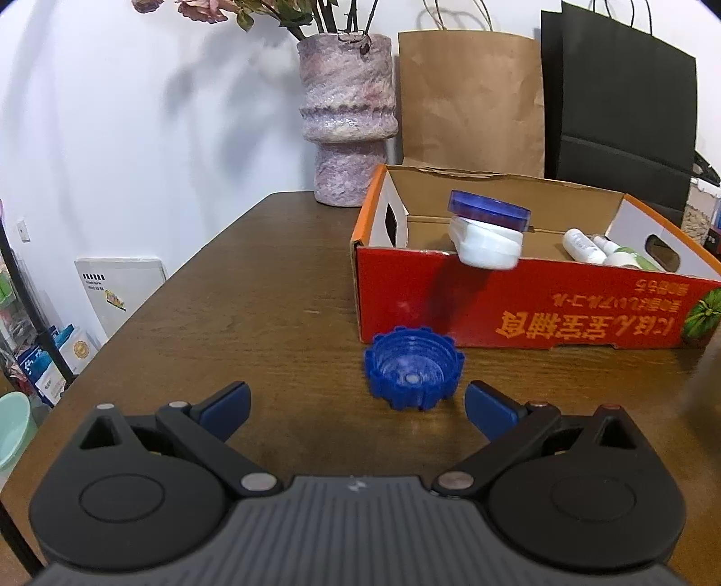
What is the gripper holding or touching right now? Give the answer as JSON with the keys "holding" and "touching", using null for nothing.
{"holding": null, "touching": null}
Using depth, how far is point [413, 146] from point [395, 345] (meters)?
0.354
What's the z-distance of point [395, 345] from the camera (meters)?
0.189
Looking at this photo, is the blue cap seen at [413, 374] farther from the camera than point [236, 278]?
no
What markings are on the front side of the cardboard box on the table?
The front of the box has yellow Japanese writing that appears upside down.
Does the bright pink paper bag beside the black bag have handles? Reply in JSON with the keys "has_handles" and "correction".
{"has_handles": true, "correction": "The paper bag beside the black bag is brown, not bright pink."}
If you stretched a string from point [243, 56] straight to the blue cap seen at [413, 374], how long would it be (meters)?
0.570
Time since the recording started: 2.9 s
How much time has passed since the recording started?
2.9 seconds have passed since the recording started.
